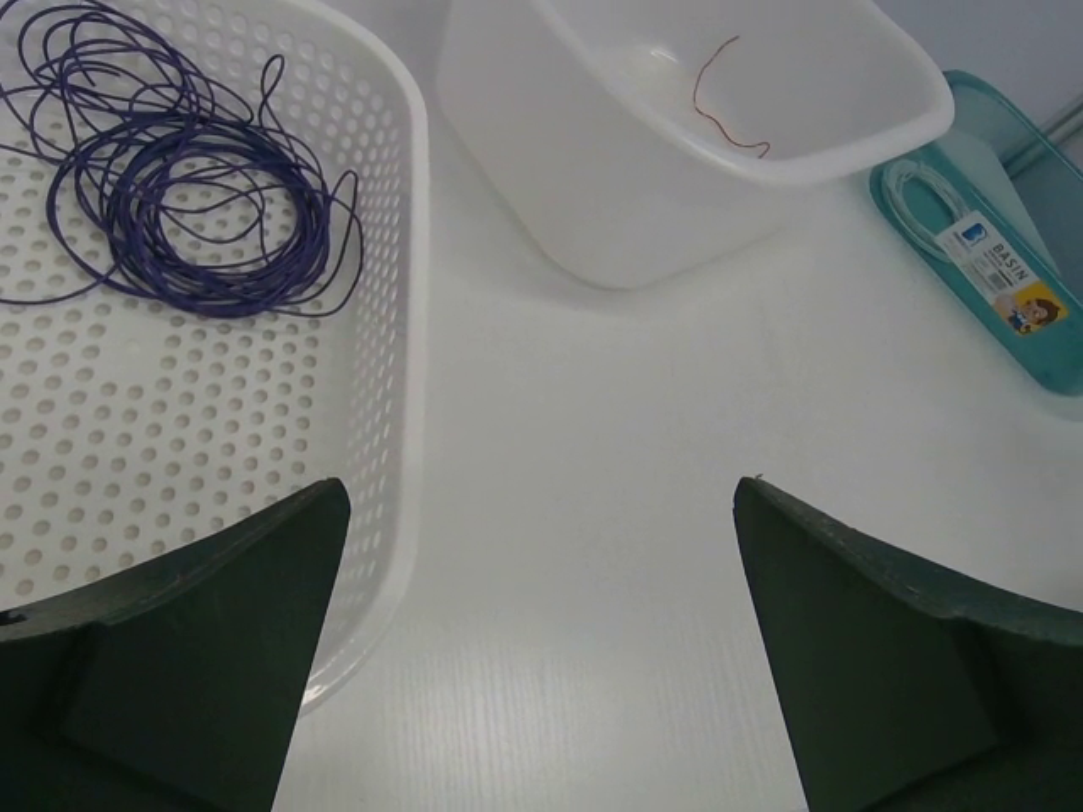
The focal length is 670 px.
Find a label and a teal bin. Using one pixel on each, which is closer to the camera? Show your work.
Label: pixel (975, 246), depth ≈ 61.0 cm
Teal bin: pixel (994, 170), depth ≈ 76.0 cm
Compare the depths: 61.0 < 76.0
Answer: label
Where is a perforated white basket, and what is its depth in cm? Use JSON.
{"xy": [156, 423], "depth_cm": 30.2}
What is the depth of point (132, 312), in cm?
31.9
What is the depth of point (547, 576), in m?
0.352
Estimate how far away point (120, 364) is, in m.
0.307
